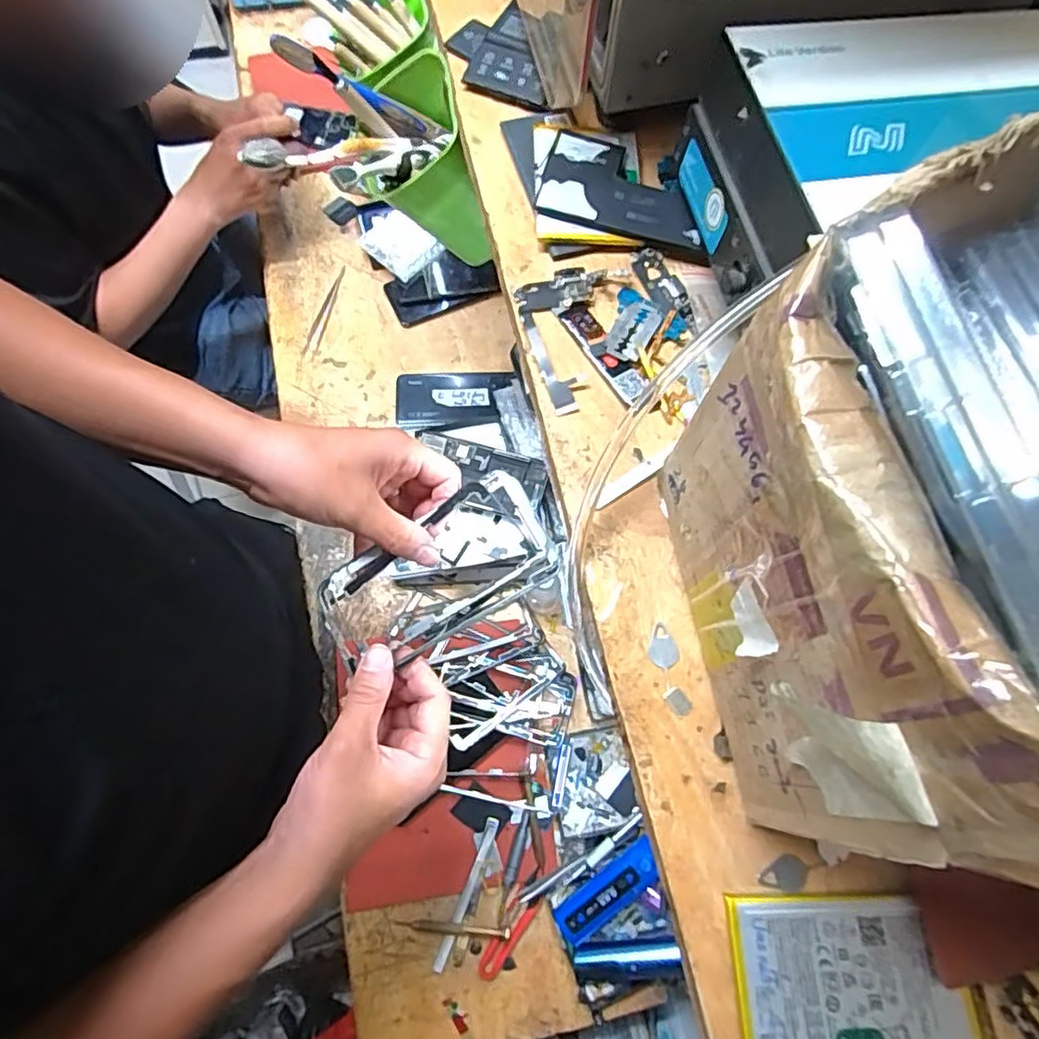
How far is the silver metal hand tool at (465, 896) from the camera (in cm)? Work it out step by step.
Edge pixels: (495, 819), (438, 974)
True size across the view ≈ 16.2 cm
Size in the image = sqrt((495 - 438)^2 + (974 - 819)^2) = 165 px
Focal length ≈ 620 px
Distance from the camera = focal length * true size / size in the image = 620 * 16.2 / 165 = 60.9 cm
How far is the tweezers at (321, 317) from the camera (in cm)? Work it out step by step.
Edge pixels: (341, 268), (307, 355)
True size across the view ≈ 12.6 cm
Size in the image = sqrt((341 - 307)^2 + (355 - 268)^2) = 93 px
Distance from the camera = focal length * true size / size in the image = 620 * 12.6 / 93 = 84.0 cm
